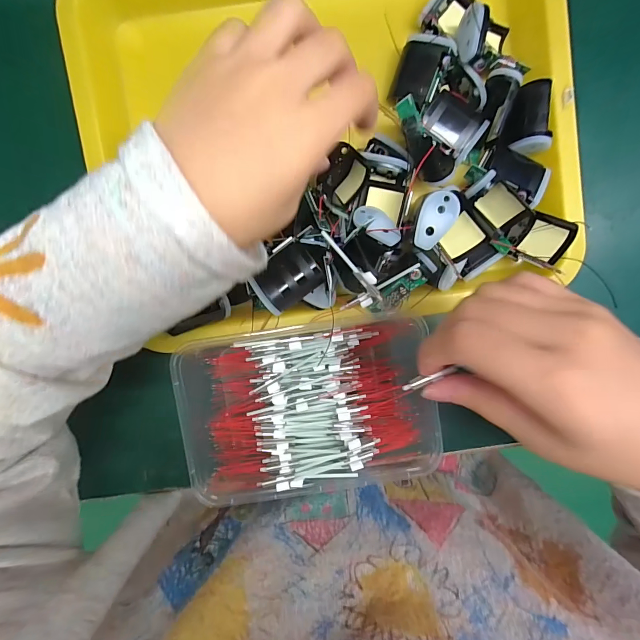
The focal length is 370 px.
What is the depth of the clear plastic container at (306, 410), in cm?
26.2
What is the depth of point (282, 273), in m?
0.22
